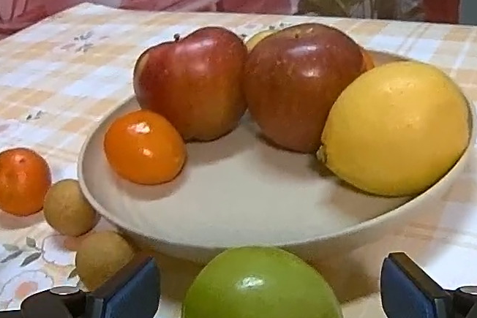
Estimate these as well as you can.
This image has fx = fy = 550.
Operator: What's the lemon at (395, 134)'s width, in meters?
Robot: 0.062 metres
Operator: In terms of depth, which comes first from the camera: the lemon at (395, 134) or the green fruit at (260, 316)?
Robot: the green fruit
